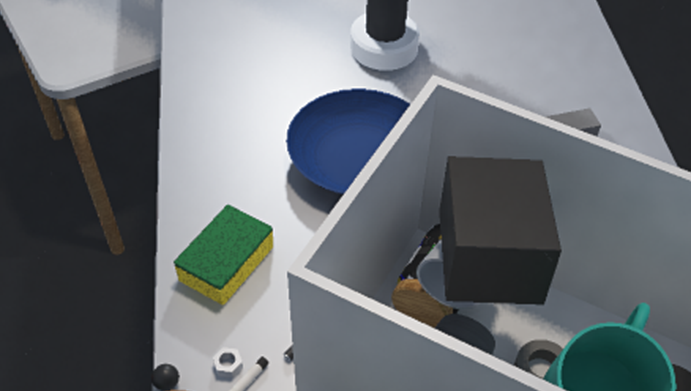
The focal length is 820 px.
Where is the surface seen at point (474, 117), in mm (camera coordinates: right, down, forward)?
(121, -73, 769)

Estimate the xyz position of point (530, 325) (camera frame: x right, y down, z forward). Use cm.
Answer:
(19.5, 13.7, 84.7)

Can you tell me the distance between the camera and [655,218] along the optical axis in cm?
73.9

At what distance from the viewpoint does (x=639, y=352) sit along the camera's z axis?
674mm

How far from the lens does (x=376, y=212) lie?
747 mm

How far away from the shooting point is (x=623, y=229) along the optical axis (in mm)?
768

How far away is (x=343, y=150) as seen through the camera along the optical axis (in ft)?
3.300

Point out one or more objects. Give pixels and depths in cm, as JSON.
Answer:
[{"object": "mug", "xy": [619, 369], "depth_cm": 72.2}, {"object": "box", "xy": [497, 230], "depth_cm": 64.4}]

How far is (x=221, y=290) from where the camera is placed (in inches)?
33.12

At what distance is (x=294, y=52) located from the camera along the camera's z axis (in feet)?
3.705

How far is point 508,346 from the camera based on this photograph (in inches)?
32.69
